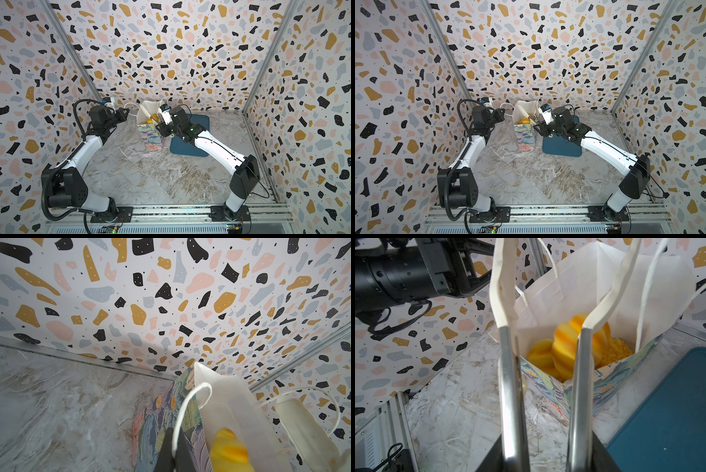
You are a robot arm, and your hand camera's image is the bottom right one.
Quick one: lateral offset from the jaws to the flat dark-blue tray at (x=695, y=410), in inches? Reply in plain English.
Approximately 11.8 inches to the right.

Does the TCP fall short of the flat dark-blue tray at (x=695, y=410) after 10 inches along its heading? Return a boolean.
false

